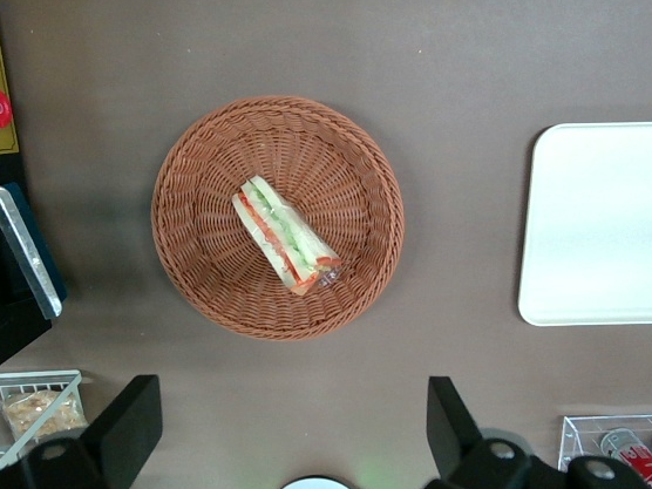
what is distance of the spot at <109, 346> to the camera
(in cm) Answer in JSON.
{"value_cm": 64.3}
What's the as-the-crow-flies distance from the spot at <602, 4> to the spot at <453, 330>? (in cm) Answer in JSON.
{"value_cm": 42.8}
Let me check the distance from the spot at <97, 99> to the spot at <69, 357>. (in cm) Answer in JSON.
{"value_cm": 36.3}
Give me the range from the camera to the spot at <610, 136>. (in cm) Answer in JSON.
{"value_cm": 53.8}
Given 20 cm, is the spot at <602, 4> nearer the camera than that? Answer in JSON.
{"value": false}
Could you estimate how far the spot at <453, 330> is from the camera? (in cm) Answer in JSON.
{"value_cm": 62.4}
